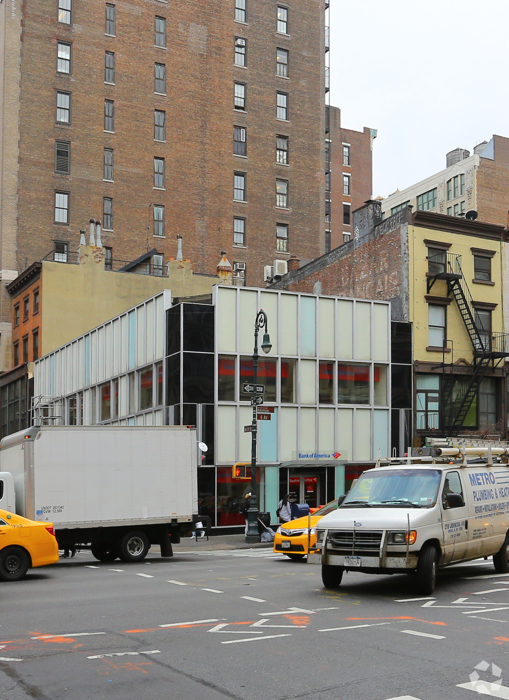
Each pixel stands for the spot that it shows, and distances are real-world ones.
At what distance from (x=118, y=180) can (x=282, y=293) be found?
111 feet

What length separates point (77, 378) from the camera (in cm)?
4316

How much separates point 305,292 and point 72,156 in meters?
25.2

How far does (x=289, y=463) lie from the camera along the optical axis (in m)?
32.8

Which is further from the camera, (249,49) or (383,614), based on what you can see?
(249,49)

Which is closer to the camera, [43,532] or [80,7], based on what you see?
[43,532]

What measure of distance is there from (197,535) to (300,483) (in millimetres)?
6154

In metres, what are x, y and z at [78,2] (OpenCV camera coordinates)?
(-13.93, -27.44, 63.38)

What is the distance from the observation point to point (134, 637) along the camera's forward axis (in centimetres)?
952

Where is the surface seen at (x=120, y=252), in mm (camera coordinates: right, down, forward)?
(-10418, -7607, 62562)

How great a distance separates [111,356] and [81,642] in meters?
30.0

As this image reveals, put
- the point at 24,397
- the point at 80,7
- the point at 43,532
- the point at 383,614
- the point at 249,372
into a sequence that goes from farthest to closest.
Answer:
the point at 80,7, the point at 24,397, the point at 249,372, the point at 43,532, the point at 383,614

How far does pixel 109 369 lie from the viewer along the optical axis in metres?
38.9

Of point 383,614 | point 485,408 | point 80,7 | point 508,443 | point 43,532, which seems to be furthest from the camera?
point 80,7

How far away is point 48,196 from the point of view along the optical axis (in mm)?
61031

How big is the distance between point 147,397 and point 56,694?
27.7 metres

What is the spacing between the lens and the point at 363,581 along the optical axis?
47.4 feet

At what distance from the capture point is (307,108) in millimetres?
73188

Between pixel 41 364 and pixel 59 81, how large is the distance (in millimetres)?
24756

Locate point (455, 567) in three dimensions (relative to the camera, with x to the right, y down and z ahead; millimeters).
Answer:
(4339, 4690, 17328)

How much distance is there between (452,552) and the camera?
13164 mm

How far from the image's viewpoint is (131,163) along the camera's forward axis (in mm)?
64250

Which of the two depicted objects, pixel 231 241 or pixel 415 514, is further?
pixel 231 241
